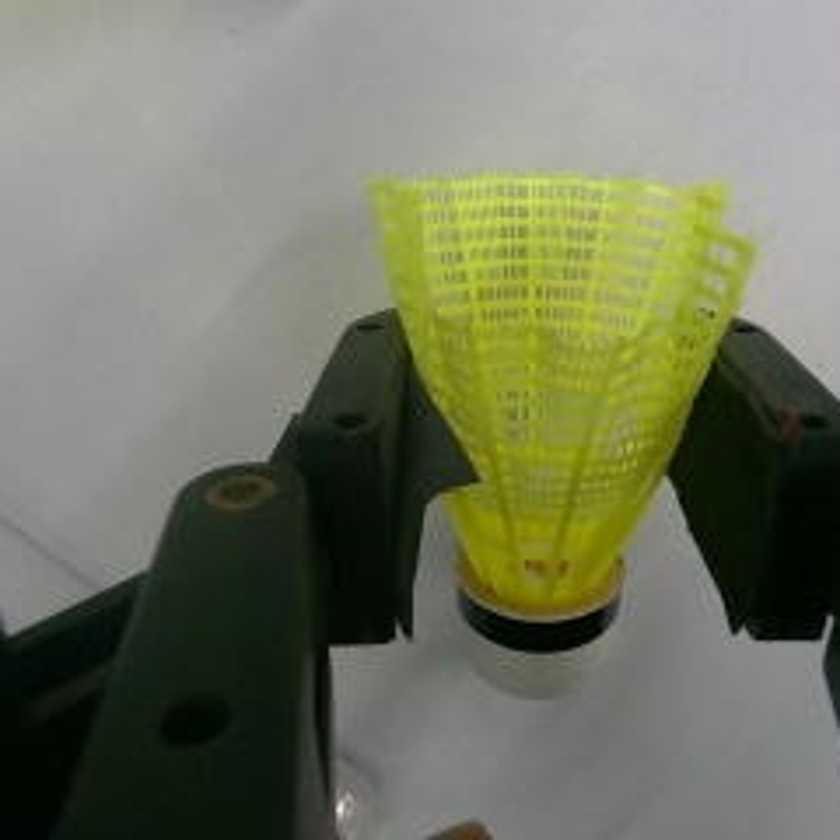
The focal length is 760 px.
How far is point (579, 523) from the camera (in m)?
0.100
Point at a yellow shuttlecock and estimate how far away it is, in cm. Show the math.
Pixel: (568, 274)
Edges: (562, 177), (577, 614)
Size in pixels = sqrt((577 - 562)^2 + (614 - 177)^2) = 437 px
True size: about 6.1 cm
Distance from the camera = focal length * true size / size in pixels = 760 * 6.1 / 437 = 10.6 cm
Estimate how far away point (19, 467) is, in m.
0.132
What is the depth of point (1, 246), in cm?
12.8
